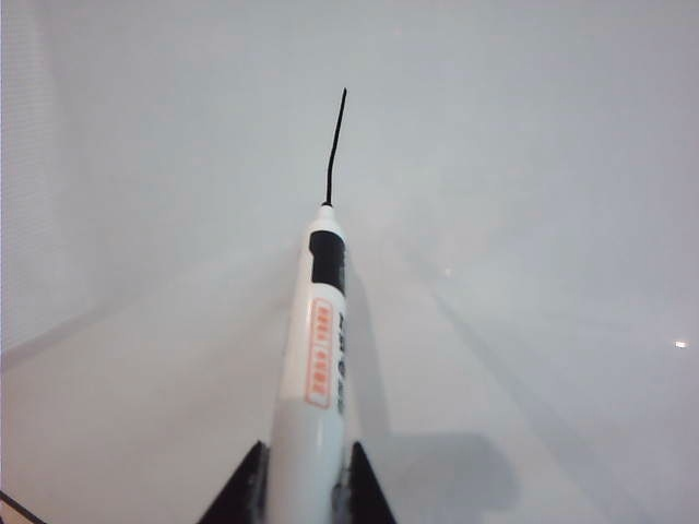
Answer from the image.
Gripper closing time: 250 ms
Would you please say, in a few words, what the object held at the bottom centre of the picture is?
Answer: A white marker pen
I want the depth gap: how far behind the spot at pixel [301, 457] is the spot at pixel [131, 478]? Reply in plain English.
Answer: 33.2 cm behind.
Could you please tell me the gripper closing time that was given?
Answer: 250 ms
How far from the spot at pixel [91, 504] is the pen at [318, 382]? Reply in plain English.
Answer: Roughly 47.3 cm.
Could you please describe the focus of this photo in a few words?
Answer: Soft and slightly blurry
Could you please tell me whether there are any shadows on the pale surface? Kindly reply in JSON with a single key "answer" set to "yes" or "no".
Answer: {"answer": "yes"}
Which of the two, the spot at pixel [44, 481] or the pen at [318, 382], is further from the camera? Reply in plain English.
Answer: Farther: the spot at pixel [44, 481]
